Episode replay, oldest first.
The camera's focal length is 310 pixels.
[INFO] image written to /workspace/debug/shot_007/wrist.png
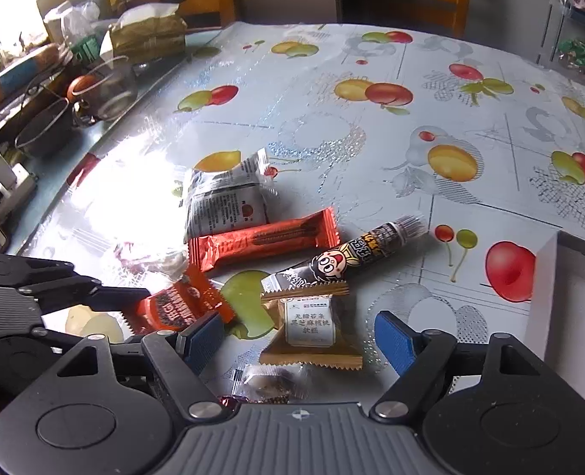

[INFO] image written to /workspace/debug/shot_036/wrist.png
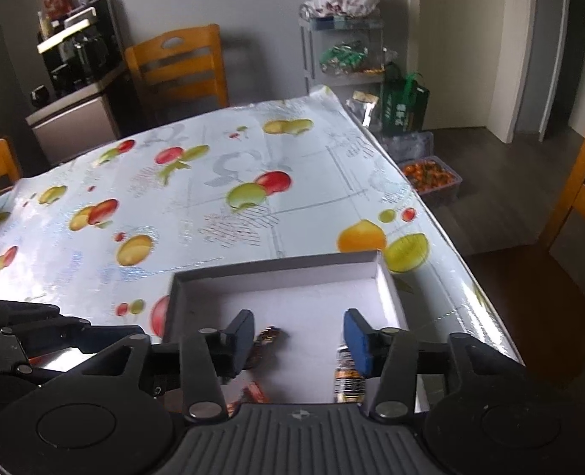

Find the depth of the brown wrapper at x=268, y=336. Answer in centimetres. 26.0
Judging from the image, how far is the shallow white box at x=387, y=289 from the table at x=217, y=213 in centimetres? 23.5
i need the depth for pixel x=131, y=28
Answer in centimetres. 104.9
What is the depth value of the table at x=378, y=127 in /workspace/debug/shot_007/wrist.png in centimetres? 32.1
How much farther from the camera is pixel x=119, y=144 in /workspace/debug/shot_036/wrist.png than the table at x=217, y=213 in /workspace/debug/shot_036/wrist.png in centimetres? 20.7
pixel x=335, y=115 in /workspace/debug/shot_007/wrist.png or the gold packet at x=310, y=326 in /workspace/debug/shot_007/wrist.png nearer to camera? gold packet at x=310, y=326 in /workspace/debug/shot_007/wrist.png
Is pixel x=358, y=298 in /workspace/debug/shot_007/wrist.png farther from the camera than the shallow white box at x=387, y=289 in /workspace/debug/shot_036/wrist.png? no
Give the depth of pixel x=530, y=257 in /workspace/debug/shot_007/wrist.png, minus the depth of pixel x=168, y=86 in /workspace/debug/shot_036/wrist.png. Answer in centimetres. -100.2
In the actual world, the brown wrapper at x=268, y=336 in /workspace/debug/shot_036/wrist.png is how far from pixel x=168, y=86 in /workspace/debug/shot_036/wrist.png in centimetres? 132.7
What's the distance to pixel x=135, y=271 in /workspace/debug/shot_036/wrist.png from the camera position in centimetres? 34.3
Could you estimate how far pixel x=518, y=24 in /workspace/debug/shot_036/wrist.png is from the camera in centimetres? 124.2
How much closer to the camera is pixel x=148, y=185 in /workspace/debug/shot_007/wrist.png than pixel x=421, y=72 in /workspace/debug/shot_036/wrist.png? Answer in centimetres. 125.7
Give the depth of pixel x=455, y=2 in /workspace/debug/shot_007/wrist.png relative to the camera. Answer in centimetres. 84.2
